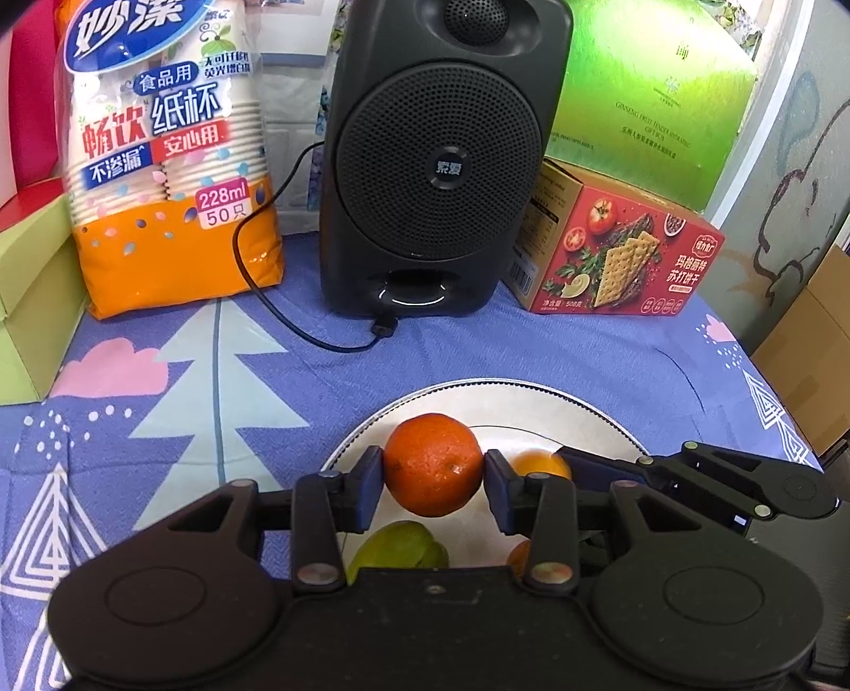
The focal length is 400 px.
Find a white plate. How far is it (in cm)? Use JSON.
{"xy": [511, 416], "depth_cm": 20.7}
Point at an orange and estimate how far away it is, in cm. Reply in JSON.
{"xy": [432, 454], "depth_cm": 13.3}
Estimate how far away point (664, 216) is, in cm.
26.3
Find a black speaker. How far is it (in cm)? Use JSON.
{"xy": [444, 97], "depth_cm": 16.1}
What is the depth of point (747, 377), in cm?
34.4
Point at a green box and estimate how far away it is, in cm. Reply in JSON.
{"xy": [659, 85], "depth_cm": 22.4}
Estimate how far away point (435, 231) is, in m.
0.21
